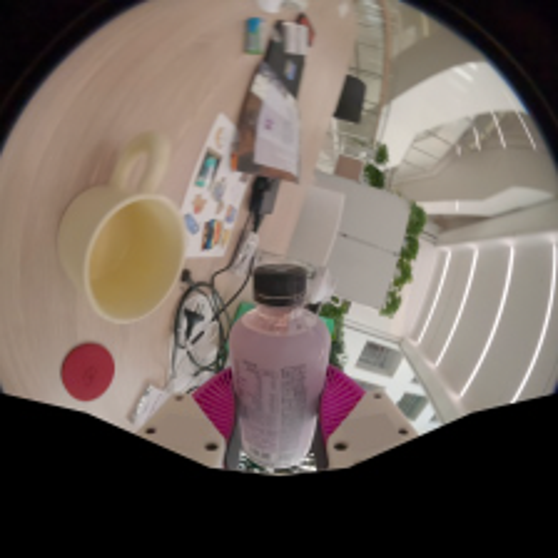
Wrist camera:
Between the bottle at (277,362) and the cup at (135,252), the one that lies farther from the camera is the cup.
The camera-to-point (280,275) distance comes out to 9.7 cm.
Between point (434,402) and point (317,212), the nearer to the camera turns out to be point (317,212).
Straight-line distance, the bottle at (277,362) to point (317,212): 92.6 cm.
